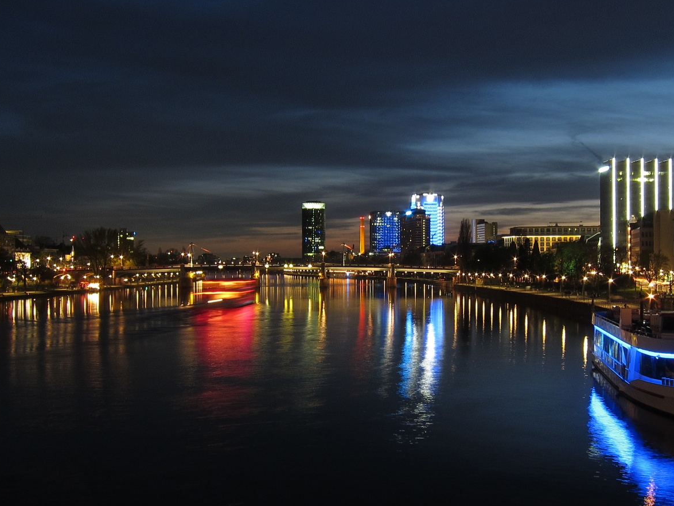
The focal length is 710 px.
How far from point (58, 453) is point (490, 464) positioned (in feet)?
40.6

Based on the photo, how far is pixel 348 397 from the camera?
28610 millimetres

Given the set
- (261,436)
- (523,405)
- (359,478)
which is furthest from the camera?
(523,405)

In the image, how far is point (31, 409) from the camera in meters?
27.6

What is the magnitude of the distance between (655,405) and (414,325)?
38.4 m

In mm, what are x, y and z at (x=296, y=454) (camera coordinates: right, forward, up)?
(-1138, 20754, -5805)

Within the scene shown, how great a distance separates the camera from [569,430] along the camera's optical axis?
22.8m

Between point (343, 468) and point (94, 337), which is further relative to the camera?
point (94, 337)

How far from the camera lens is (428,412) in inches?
1018

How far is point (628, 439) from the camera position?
21543mm

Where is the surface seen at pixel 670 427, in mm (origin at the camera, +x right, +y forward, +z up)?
(11058, 22548, -5776)

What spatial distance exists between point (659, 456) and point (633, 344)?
5970 mm

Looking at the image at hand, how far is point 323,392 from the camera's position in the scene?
2981cm

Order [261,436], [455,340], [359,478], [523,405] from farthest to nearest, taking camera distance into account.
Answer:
1. [455,340]
2. [523,405]
3. [261,436]
4. [359,478]

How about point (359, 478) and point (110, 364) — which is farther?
point (110, 364)

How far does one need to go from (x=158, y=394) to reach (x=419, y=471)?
14.9 m

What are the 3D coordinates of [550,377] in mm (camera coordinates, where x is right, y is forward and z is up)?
(10147, 33008, -5934)

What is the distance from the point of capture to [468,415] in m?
25.2

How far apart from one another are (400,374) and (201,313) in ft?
160

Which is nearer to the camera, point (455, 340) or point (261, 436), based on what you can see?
point (261, 436)

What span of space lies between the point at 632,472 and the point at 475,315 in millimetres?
55379

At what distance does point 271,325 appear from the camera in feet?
208

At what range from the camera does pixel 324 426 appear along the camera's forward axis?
2388 cm
